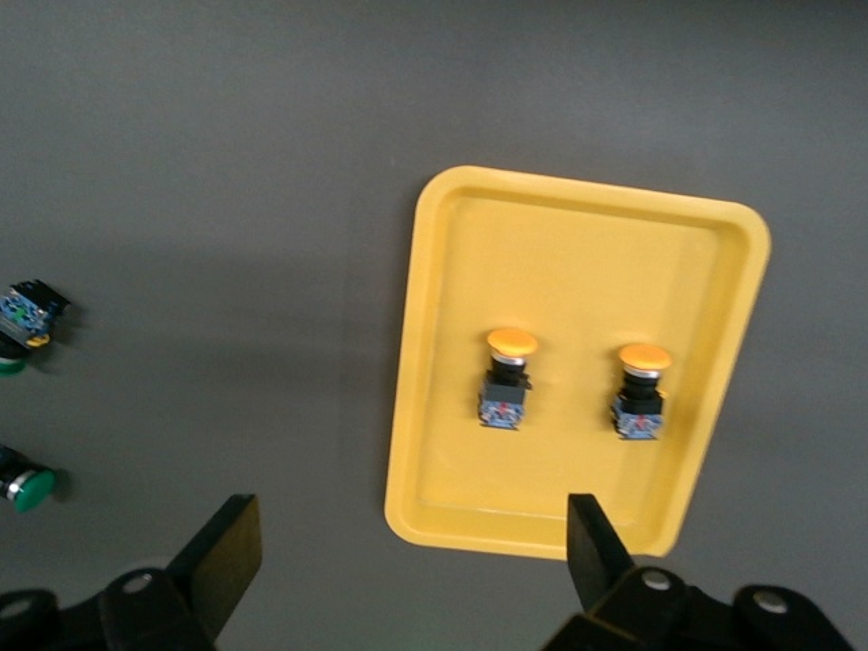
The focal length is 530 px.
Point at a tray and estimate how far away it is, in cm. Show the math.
Position in the image: (441, 271)
Edge pixels: (400, 350), (725, 387)
Apparent size = √((725 - 400)² + (387 - 350)²) = 327 px
Real size ≈ 26.7 cm
Distance from the camera = focal length × real size / apparent size = 530 × 26.7 / 327 = 43.3 cm
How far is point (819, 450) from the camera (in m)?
0.477
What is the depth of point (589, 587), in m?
0.126
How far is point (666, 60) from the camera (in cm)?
37.8
